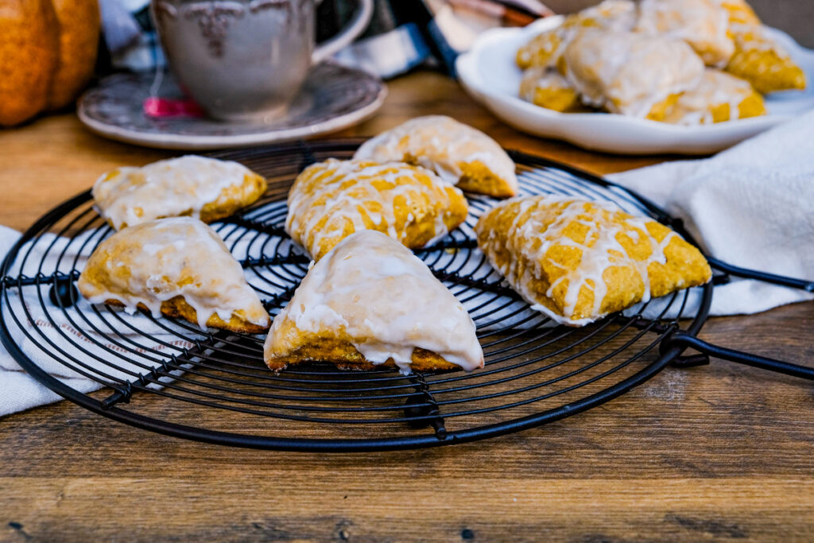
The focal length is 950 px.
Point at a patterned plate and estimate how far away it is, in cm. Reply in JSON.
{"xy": [302, 119], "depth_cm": 50.5}
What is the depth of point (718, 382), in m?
0.321
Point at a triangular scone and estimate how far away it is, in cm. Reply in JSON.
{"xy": [584, 257], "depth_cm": 34.1}
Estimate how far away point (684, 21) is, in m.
0.495
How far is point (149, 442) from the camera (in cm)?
29.7
